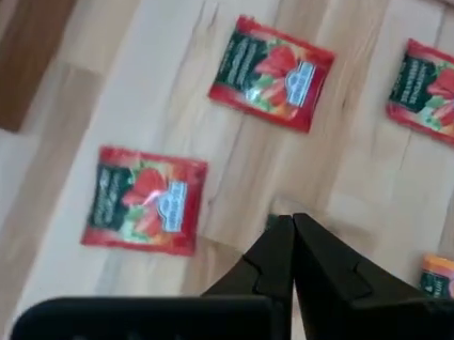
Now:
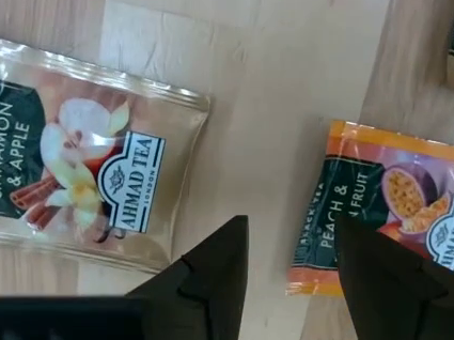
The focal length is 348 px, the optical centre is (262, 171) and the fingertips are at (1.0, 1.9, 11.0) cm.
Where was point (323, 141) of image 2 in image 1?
[421, 263]
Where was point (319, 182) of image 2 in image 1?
[419, 282]
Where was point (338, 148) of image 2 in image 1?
[428, 267]
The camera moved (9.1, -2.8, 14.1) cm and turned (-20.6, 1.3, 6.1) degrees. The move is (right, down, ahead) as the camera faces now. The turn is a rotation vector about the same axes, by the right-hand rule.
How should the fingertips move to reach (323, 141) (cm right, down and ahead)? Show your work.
In image 1: (421, 263)
Lens distortion: small
With the camera's turn undone = (421, 263) rotated by (20.6, -1.3, -6.1) degrees = (410, 119)
Parallax in x = 410 - 323 = 87 px
Pixels from centre = 410 - 262 = 148 px
Depth = (focal length * move right - pixels from centre * move ahead) / parallax = (348 * 9.1 - 148 * 14.1) / 87 = (3166.8 - 2086.8) / 87 = 1080 / 87 = 12.4 cm
Right of the camera = (x - centre x) * depth / focal length = (323 - 262) * 12.4 / 348 = 2.2 cm
Down from the camera = (y - centre y) * depth / focal length = (141 - 171) * 12.4 / 348 = -1.1 cm
Offset = (right, down, depth) - fingertips = (2.2, -1.1, 12.4) - (1.0, 1.9, 11.0) = (1.2, -3.0, 1.4) cm
Would the fingertips close on that exact spot? no
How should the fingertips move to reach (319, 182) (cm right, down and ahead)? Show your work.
In image 1: (419, 282)
Lens distortion: small
With the camera's turn undone = (419, 282) rotated by (20.6, -1.3, -6.1) degrees = (408, 137)
Parallax in x = 408 - 319 = 89 px
Pixels from centre = 408 - 262 = 146 px
Depth = (focal length * move right - pixels from centre * move ahead) / parallax = (348 * 9.1 - 146 * 14.1) / 89 = (3166.8 - 2058.6) / 89 = 1108.2 / 89 = 12.5 cm
Right of the camera = (x - centre x) * depth / focal length = (319 - 262) * 12.5 / 348 = 2.0 cm
Down from the camera = (y - centre y) * depth / focal length = (182 - 171) * 12.5 / 348 = 0.4 cm
Offset = (right, down, depth) - fingertips = (2.0, 0.4, 12.5) - (1.0, 1.9, 11.0) = (1.0, -1.5, 1.5) cm
Would the fingertips close on that exact spot? no
